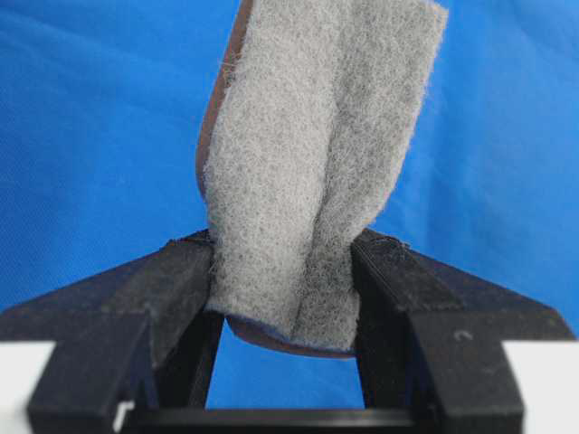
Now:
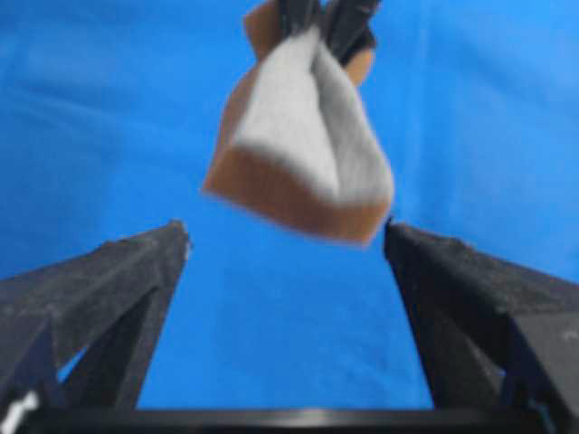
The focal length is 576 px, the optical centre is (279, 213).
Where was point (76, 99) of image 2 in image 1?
[63, 23]
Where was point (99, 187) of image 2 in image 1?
[84, 131]
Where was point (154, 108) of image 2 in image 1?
[152, 40]
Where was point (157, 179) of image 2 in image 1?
[151, 126]
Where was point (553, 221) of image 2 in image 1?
[576, 206]
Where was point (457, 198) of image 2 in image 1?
[478, 172]
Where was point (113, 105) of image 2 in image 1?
[106, 33]
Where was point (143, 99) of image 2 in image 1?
[140, 28]
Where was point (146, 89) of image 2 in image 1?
[144, 16]
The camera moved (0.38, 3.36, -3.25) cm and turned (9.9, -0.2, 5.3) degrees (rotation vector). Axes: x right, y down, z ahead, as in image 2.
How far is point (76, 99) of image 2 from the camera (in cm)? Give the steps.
Same point in image 1: (63, 23)
Lens distortion: small
Corrected for the turn = (63, 23) rotated by (-9.9, 0.2, -5.3) degrees = (62, 148)
Parallax in y = 148 − 99 = 49 px
Pixels from centre = 148 − 213 = -65 px
Depth = (focal length × move down − pixels from centre × move ahead) / parallax = (576 × 3.36 − (-65) × (-3.25)) / 49 = (1935.36 − 211.25) / 49 = 1724.11 / 49 = 35.2 cm
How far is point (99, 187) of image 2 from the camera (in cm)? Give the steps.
Same point in image 1: (84, 131)
Lens distortion: small
Corrected for the turn = (84, 131) rotated by (-9.9, 0.2, -5.3) degrees = (85, 249)
Parallax in y = 249 − 187 = 62 px
Pixels from centre = 249 − 213 = 36 px
Depth = (focal length × move down − pixels from centre × move ahead) / parallax = (576 × 3.36 − 36 × (-3.25)) / 62 = (1935.36 − (-117)) / 62 = 2052.36 / 62 = 33.1 cm
